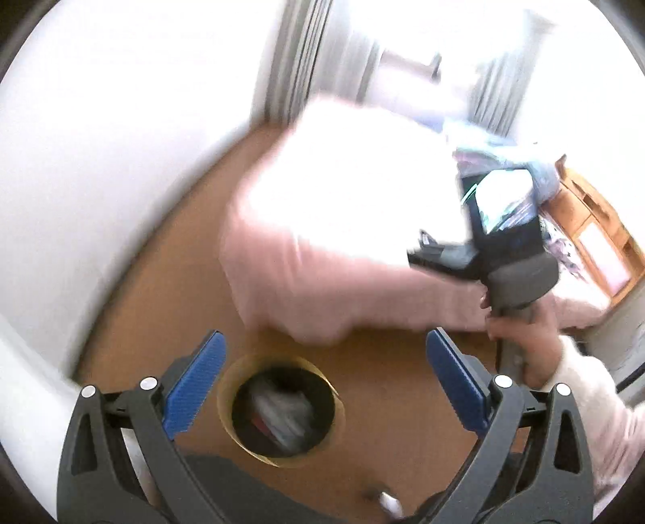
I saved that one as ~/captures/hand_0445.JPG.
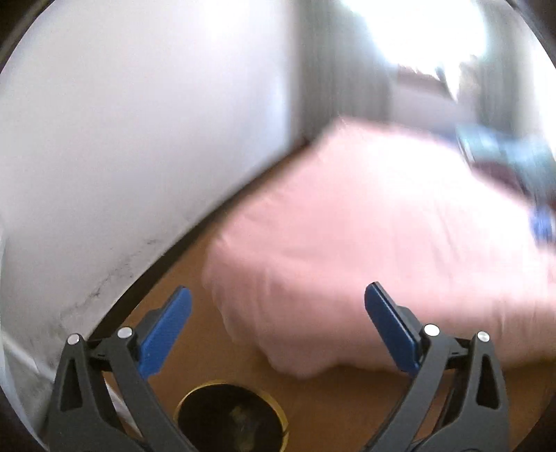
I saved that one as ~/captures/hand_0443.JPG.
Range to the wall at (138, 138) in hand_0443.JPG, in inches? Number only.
27
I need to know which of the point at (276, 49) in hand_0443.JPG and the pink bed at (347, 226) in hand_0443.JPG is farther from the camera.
point at (276, 49) in hand_0443.JPG
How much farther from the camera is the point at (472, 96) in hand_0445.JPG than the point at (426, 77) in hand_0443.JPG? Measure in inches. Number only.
15
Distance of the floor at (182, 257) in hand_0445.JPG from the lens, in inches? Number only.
37
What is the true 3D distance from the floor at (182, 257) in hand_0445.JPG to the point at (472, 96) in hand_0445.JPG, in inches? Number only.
119
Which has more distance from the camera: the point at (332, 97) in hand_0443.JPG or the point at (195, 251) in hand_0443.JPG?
point at (332, 97) in hand_0443.JPG
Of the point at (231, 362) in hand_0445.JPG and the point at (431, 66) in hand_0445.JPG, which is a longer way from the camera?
point at (431, 66) in hand_0445.JPG
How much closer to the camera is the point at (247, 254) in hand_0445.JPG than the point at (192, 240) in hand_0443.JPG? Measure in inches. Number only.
26
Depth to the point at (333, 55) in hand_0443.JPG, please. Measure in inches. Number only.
70
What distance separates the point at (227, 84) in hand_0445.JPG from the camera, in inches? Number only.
45
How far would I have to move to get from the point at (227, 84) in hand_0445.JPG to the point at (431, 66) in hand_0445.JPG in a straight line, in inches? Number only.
81
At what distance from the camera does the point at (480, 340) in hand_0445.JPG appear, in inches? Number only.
34
